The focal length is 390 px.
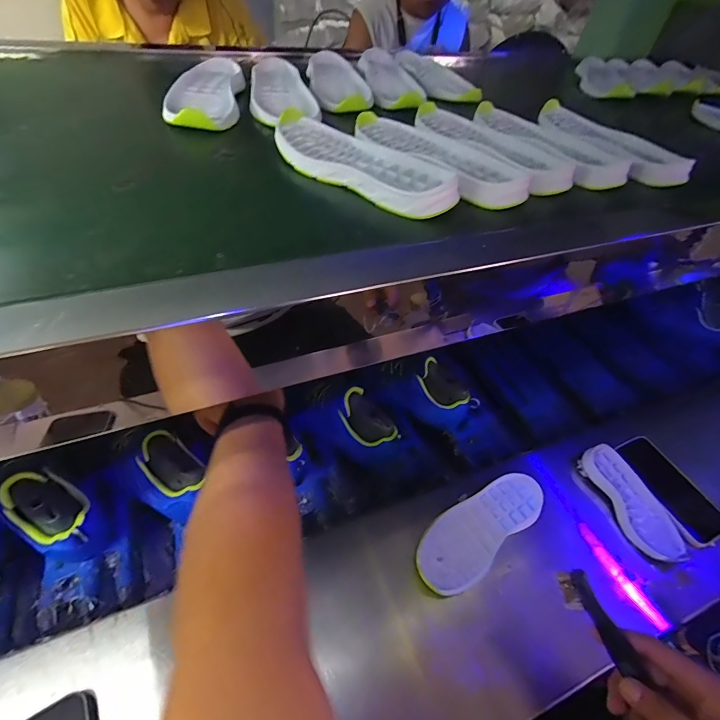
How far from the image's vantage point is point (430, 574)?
459mm

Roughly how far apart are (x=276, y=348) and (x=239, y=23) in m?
1.021

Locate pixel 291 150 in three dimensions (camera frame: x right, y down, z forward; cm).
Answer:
(-7.2, -21.8, 40.8)

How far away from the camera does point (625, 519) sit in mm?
528

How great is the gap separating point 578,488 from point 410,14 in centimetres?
155.3

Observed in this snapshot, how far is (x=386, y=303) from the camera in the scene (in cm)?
64.7

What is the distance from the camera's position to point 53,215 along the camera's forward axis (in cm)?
31.6

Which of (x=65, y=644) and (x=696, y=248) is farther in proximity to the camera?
(x=696, y=248)

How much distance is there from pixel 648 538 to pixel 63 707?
0.671m

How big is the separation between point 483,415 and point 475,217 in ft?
1.218

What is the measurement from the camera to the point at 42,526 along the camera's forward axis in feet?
1.442

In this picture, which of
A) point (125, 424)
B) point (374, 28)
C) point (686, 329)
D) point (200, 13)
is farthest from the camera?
point (374, 28)

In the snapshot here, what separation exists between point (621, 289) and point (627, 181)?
0.407 metres

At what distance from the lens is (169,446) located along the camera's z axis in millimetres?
497

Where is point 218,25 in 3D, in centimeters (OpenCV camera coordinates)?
(-40.4, -95.5, 112.4)

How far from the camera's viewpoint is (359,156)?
1.412ft

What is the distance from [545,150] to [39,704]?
2.544 feet

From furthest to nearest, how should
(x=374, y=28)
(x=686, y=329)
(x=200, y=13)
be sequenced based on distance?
(x=374, y=28) > (x=200, y=13) > (x=686, y=329)

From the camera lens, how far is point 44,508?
1.404 ft

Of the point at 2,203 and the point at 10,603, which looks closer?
the point at 2,203

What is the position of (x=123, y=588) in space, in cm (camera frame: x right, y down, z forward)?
(-28.2, 27.2, 46.9)

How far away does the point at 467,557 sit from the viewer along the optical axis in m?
0.478

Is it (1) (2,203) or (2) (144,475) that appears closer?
(1) (2,203)
